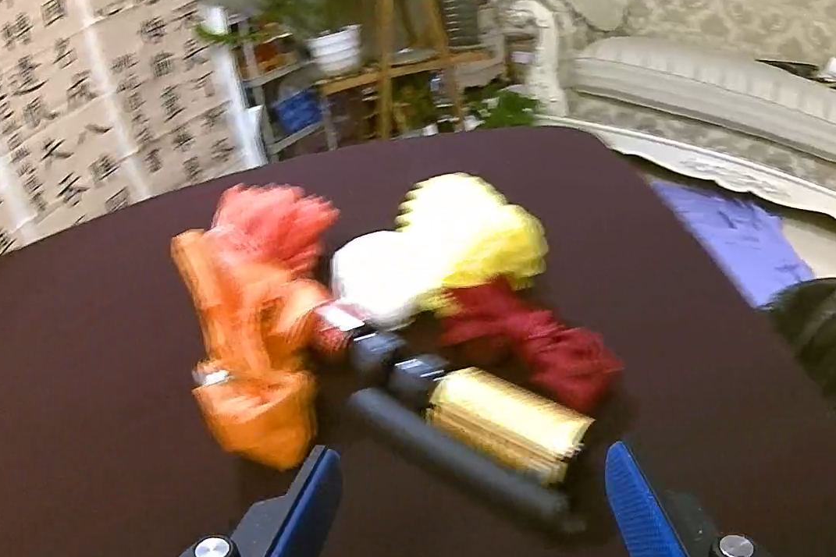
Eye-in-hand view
To grasp the gold roll, the gripper must open about 24 millimetres.
In the comparison between the purple cloth at (741, 235) and the gold roll, the closer to the camera is the gold roll.
